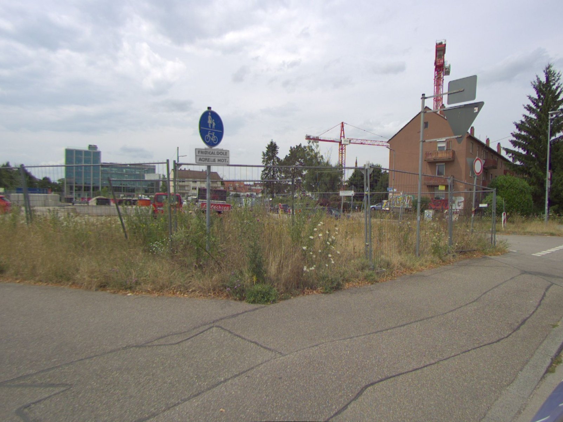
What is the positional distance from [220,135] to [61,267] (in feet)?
10.8

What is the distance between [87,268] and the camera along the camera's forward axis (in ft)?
18.2

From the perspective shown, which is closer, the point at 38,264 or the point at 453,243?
the point at 38,264

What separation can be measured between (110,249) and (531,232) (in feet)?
71.7

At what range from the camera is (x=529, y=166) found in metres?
42.4

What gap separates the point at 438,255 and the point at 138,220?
6778mm

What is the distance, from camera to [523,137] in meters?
45.2

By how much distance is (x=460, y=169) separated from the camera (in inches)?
1561

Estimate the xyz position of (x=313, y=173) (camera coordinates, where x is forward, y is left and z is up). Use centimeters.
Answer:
(6522, -603, 677)

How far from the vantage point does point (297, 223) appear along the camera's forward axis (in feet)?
20.3

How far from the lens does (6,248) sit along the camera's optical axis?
6.67 meters

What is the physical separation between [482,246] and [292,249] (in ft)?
21.5

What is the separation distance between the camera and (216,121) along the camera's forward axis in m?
6.20

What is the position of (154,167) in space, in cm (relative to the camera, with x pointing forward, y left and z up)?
(630, 226, 75)

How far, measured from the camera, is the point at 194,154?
226 inches

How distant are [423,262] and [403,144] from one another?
40.0 metres

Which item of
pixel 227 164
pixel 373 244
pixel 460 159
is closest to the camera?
pixel 227 164

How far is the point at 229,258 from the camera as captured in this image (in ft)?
19.0

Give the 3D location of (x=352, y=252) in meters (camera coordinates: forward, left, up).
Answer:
(6.59, -1.35, -0.76)

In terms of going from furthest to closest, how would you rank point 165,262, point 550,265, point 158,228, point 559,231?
point 559,231, point 550,265, point 158,228, point 165,262

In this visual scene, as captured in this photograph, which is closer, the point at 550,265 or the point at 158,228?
the point at 158,228

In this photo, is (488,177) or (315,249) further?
(488,177)

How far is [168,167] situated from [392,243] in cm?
485
